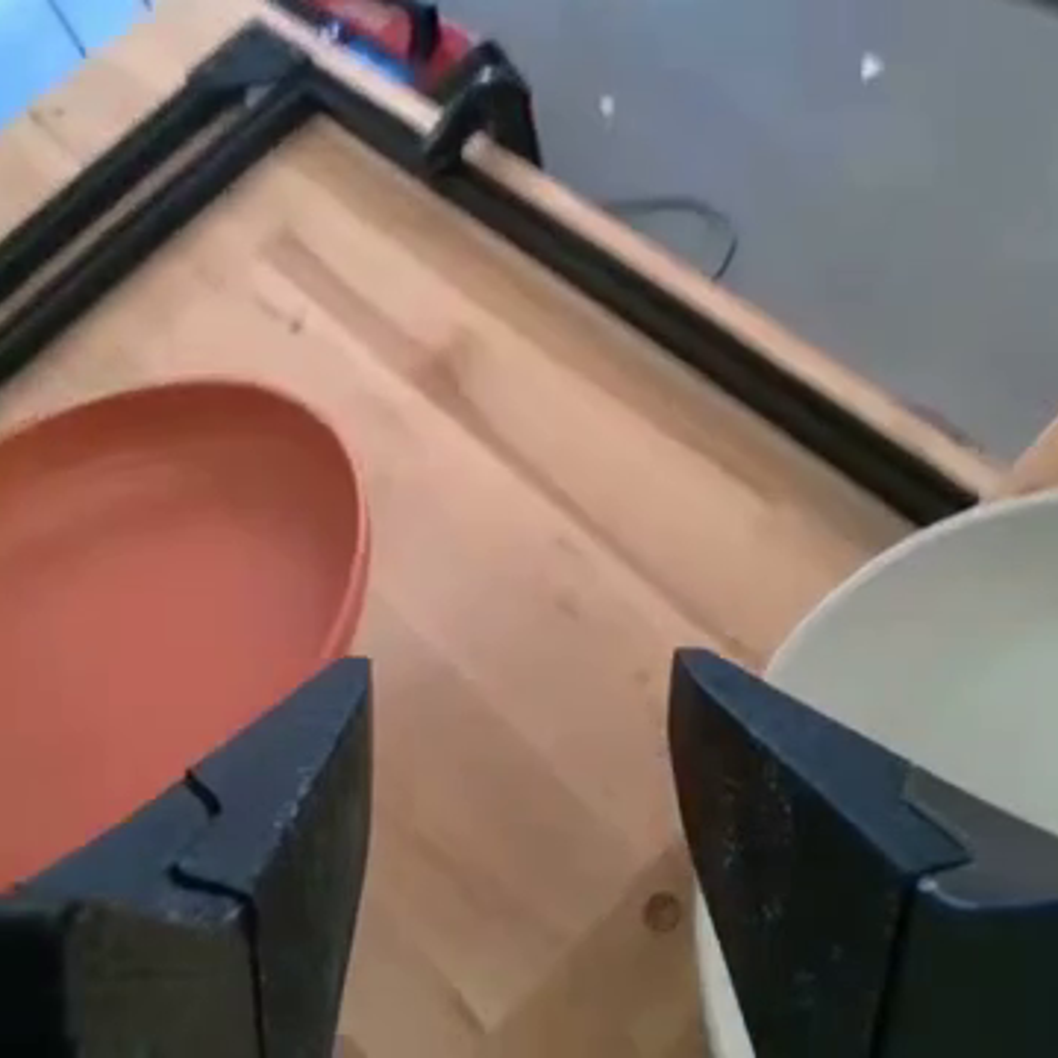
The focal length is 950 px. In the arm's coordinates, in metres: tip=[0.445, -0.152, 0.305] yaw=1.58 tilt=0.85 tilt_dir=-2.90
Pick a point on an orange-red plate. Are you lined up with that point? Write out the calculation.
Orange-red plate: at (92, 598)
Spot straight below the gripper: (651, 912)
Error right in the image: about -0.147 m
Error up in the image: about 0.074 m
Image right, in the arm's axes = (cos(yaw), sin(yaw)) = (cos(1.58), sin(1.58)) = (-0.009, 1.000)
Image up, in the arm's axes = (-sin(yaw), cos(yaw)) = (-1.000, -0.009)
Move = error right * image right + error up * image up = -0.147 * (-0.009, 1.000) + 0.074 * (-1.000, -0.009) = (-0.073, -0.148) m
Target = tip + move = (0.445, -0.152) + (-0.073, -0.148) = (0.372, -0.300) m
Length of the move = sqrt((-0.073)^2 + (-0.148)^2) = 0.165 m
Lined up (within 0.02 m)? 0.165 >= 0.02, so no
